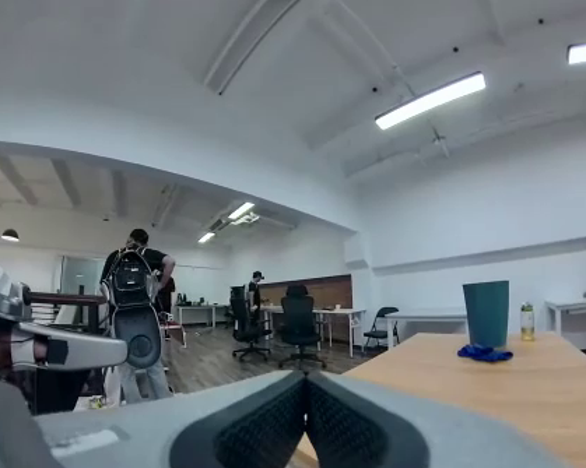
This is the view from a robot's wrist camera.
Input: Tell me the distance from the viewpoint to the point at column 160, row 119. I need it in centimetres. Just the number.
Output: 184.3
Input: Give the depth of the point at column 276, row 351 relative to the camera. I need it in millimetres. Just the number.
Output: 3456
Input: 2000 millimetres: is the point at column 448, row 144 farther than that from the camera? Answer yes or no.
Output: Yes.
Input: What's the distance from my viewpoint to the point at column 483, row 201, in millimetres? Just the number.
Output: 2306
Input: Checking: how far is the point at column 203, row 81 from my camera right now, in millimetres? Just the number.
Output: 2243
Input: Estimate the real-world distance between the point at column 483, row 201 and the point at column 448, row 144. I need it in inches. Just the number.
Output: 39.6
